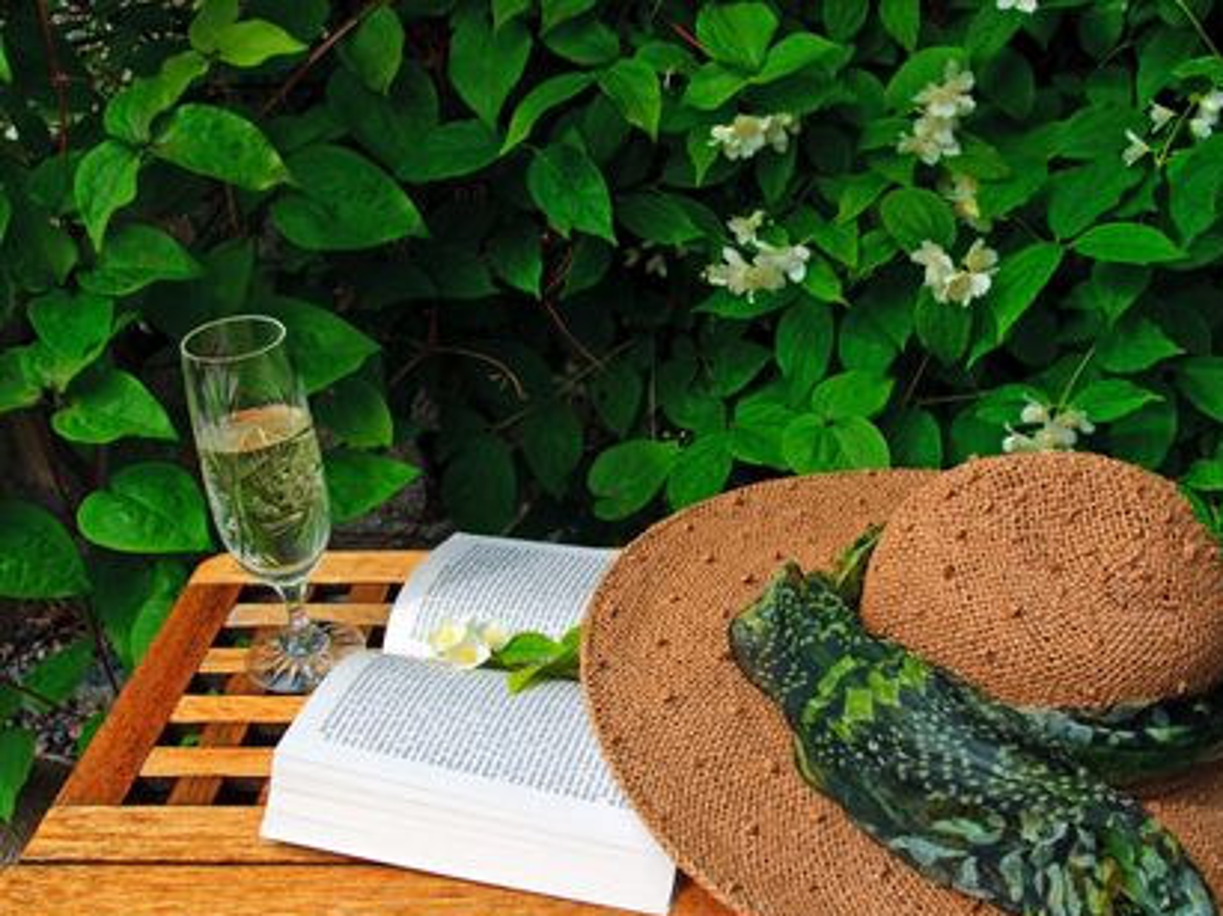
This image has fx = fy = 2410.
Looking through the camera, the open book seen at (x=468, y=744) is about 126.0 cm away.
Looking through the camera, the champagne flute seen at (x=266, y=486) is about 131.4 cm away.
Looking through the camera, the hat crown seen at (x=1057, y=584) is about 117.0 cm away.
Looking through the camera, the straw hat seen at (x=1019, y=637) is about 117.0 cm away.
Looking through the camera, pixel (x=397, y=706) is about 129.0 cm away.
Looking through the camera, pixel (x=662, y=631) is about 131.7 cm away.
